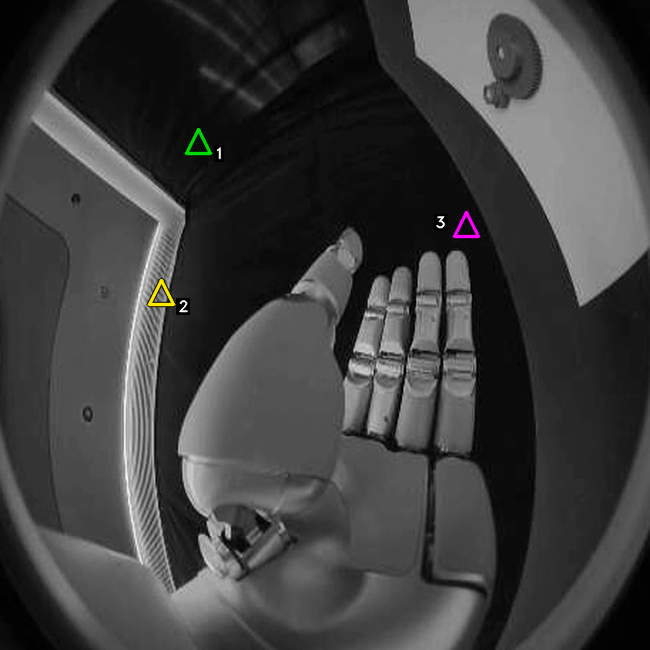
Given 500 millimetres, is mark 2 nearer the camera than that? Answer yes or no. No
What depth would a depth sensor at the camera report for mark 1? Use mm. 954
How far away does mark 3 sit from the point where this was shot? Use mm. 496
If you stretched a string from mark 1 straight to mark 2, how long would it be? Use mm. 964
